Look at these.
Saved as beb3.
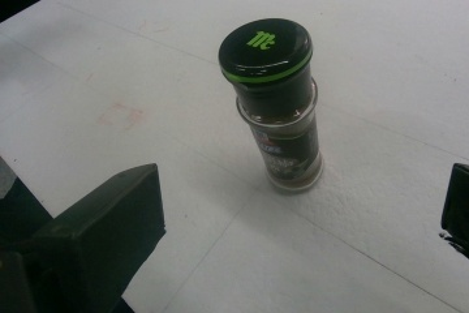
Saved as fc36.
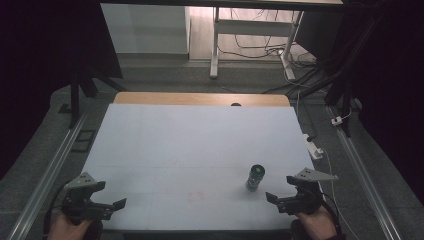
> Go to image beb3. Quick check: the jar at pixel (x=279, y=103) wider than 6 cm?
Nope.
